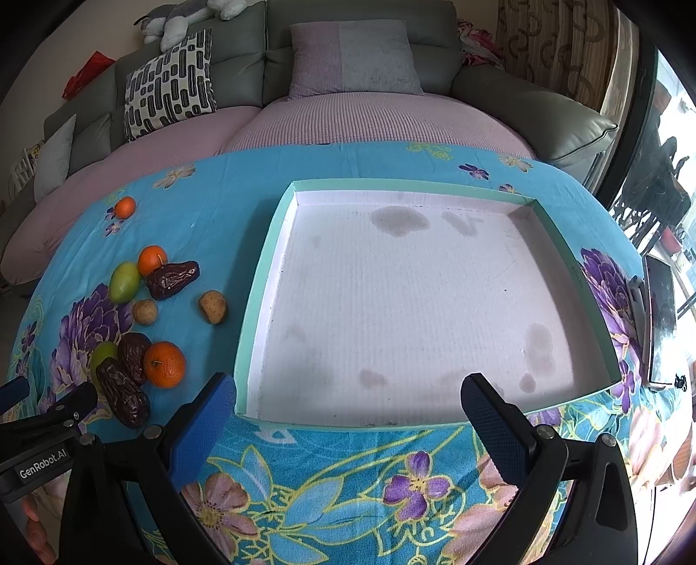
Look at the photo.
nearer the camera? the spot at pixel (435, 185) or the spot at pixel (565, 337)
the spot at pixel (565, 337)
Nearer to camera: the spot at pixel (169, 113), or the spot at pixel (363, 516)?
the spot at pixel (363, 516)
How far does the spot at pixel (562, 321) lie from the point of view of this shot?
about 19.0 centimetres
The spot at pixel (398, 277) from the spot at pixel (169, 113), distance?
about 96.6 centimetres
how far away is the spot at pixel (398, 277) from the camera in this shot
about 22.3 centimetres
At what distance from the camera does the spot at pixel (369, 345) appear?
about 18.9 centimetres
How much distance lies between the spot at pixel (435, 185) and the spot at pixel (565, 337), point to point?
about 20.5 centimetres
